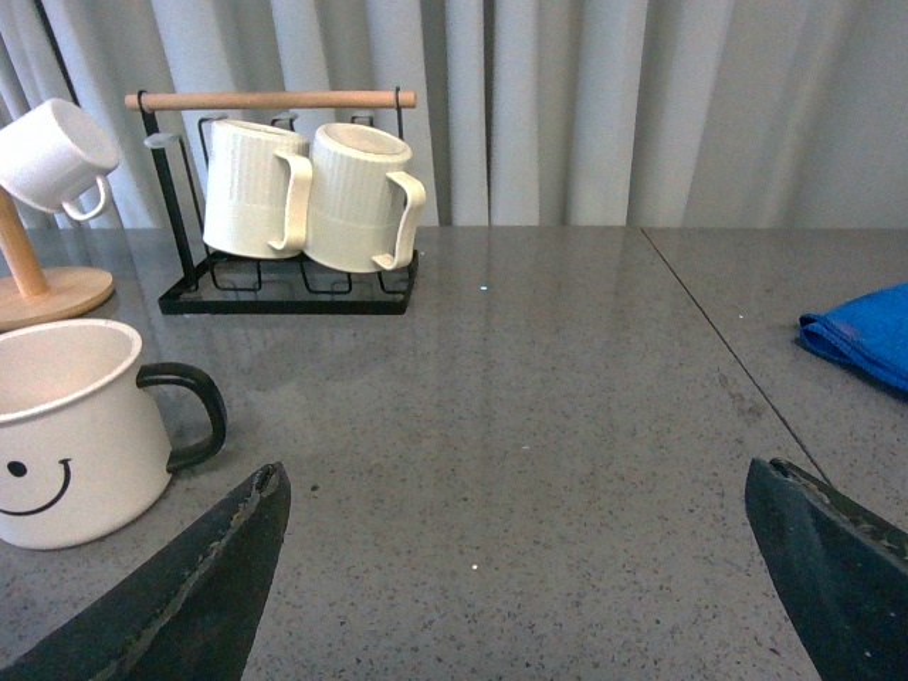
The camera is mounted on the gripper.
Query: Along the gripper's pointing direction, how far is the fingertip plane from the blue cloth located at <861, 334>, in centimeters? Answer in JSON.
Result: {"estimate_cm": 29.4}
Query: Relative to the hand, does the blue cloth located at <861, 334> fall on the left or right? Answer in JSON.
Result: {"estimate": "right"}
